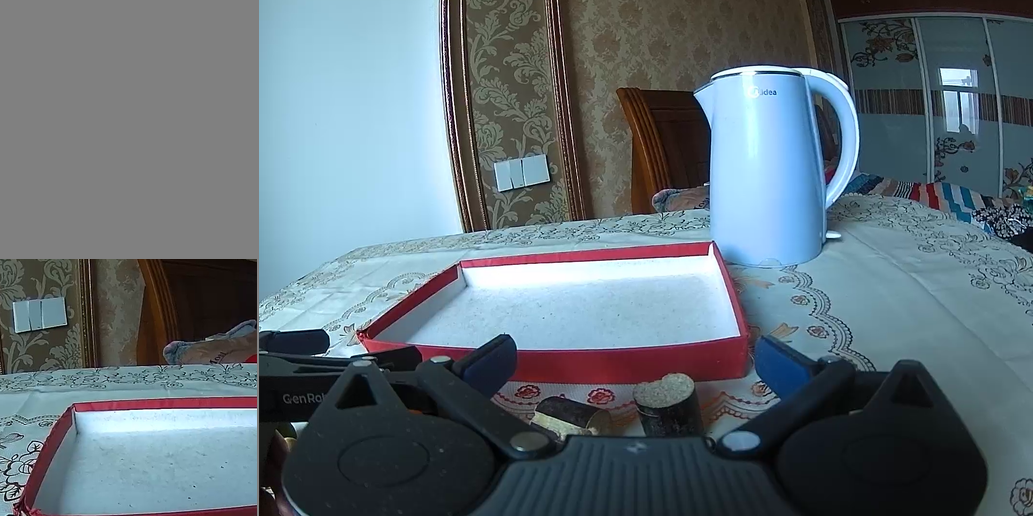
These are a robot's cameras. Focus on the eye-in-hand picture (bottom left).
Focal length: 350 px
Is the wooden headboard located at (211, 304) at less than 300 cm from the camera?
Yes
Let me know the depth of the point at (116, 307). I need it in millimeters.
1265 mm
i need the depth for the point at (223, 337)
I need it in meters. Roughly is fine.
1.45 m
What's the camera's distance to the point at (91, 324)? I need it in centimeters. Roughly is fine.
114 cm
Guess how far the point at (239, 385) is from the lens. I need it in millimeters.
545 mm
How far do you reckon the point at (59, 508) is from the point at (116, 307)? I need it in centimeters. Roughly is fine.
109 cm
